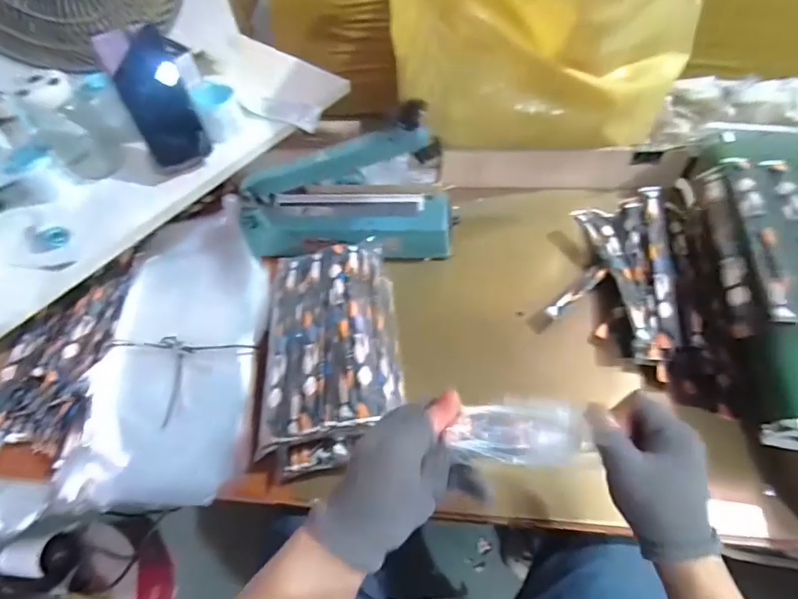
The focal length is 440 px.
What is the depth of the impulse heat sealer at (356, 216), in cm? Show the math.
Edge pixels: (241, 197), (448, 197)
Physical size ≈ 28.2 cm
Size in the image = 448 - 241 = 207 px
Depth = focal length * physical size / size in the image = 440 * 28.2 / 207 = 59.9 cm
